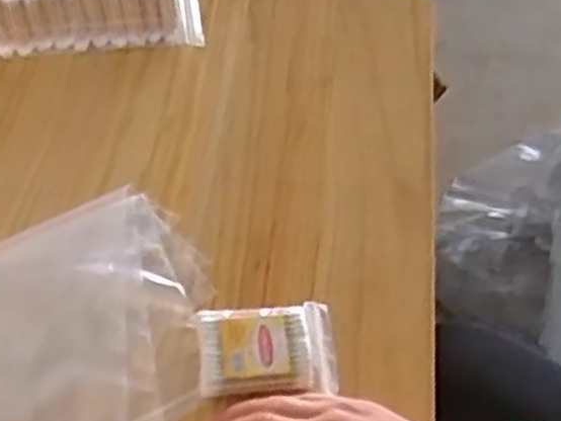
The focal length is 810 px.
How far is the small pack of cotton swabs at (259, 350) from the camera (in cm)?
53.8
